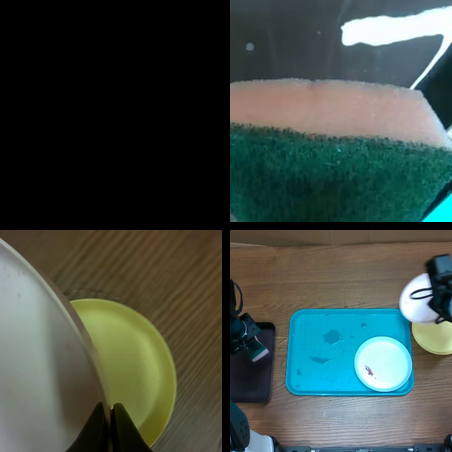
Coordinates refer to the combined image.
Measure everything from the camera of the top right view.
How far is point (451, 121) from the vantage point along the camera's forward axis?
0.184 meters

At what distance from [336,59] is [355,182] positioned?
13.2cm

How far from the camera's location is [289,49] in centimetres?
20.5

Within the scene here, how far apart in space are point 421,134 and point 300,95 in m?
0.028

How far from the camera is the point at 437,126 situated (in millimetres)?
95

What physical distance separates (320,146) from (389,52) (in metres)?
0.137

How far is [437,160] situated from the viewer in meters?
0.086

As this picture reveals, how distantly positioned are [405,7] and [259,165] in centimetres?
14.6

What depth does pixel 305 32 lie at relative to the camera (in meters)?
0.203

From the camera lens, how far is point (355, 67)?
0.690 feet

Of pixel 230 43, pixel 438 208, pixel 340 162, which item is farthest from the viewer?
pixel 438 208

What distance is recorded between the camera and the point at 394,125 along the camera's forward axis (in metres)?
0.089

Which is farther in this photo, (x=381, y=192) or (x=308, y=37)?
(x=308, y=37)

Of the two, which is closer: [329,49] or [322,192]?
[322,192]

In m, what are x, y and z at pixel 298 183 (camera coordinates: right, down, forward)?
(-0.009, 0.015, 0.081)

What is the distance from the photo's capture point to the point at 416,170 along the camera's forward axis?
85 mm

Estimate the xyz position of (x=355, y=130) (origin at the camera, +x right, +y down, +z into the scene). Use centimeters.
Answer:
(0.3, 0.4, 8.5)
